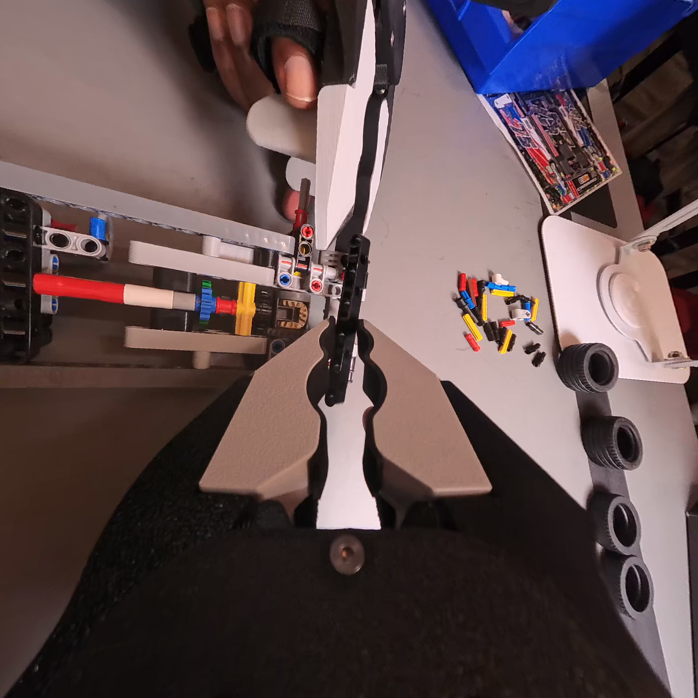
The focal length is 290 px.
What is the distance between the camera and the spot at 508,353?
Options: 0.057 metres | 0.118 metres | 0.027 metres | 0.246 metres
0.246 metres
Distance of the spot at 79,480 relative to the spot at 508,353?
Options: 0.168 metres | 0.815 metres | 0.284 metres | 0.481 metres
0.284 metres
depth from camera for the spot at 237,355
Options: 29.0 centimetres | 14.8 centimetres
14.8 centimetres
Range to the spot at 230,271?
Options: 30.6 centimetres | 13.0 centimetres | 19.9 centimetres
13.0 centimetres
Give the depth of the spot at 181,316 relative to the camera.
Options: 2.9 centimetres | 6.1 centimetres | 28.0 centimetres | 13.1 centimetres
13.1 centimetres
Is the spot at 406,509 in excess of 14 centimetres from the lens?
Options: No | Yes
No
